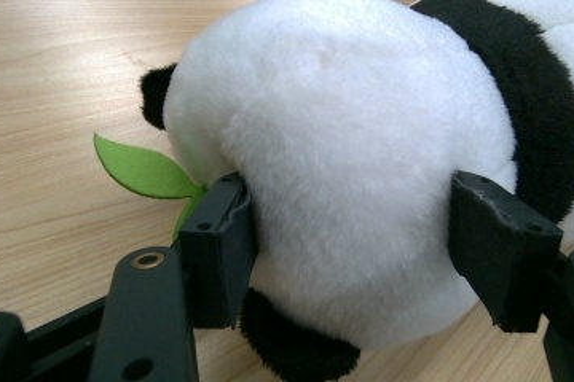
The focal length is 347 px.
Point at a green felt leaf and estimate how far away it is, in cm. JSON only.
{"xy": [142, 169], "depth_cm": 17.7}
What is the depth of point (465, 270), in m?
0.085
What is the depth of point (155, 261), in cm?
6.8
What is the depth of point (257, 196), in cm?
9.1
